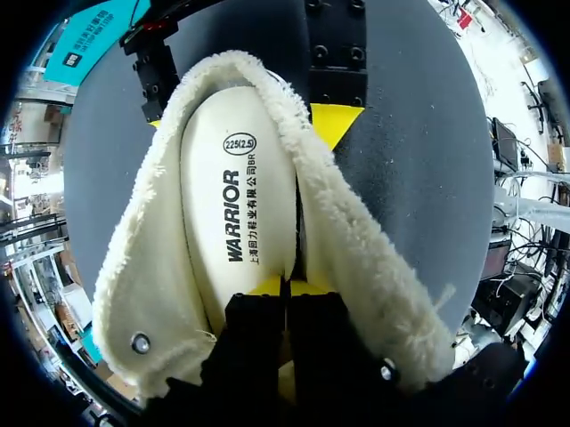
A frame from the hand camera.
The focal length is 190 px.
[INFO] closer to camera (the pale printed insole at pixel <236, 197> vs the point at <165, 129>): The point at <165, 129>
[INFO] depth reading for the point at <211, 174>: 94 mm
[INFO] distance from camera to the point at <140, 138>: 121 mm
